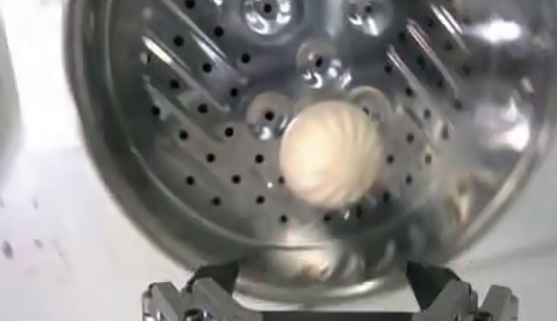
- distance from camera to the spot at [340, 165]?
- About 30.5 centimeters.
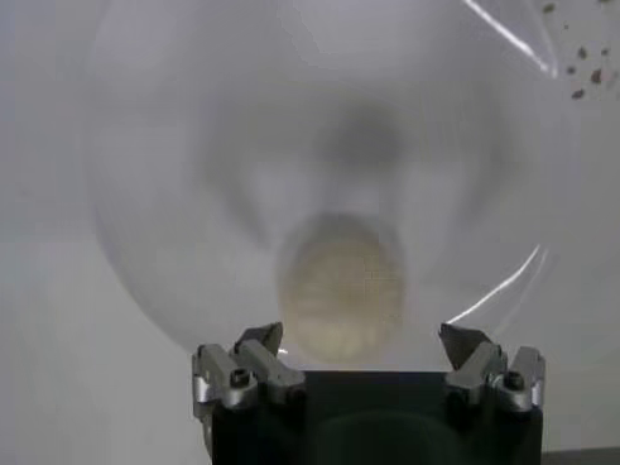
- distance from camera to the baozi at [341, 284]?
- About 29.3 centimeters.
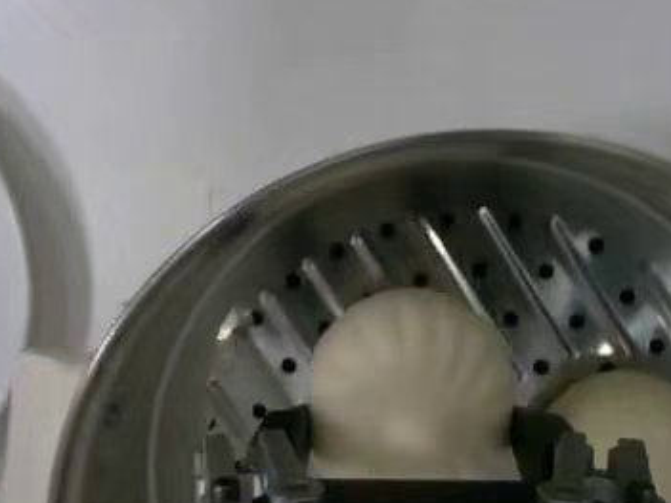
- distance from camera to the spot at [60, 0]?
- About 42.1 centimeters.
